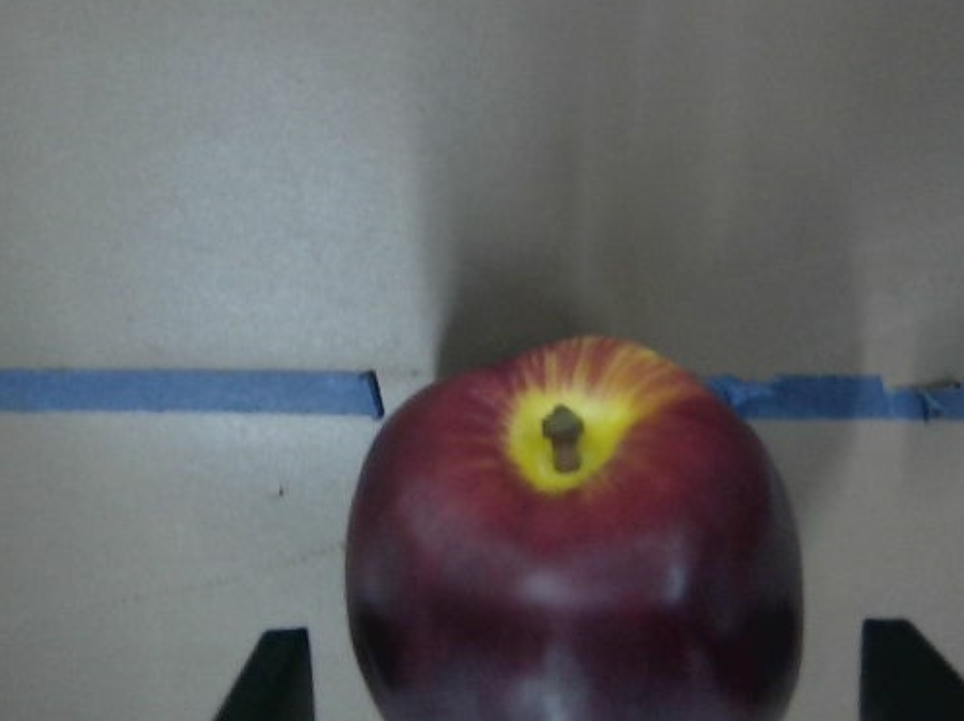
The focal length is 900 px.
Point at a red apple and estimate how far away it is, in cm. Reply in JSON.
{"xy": [577, 611], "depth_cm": 12.2}
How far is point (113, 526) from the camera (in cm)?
19.8
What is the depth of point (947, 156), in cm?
15.7
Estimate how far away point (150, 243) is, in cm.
17.2
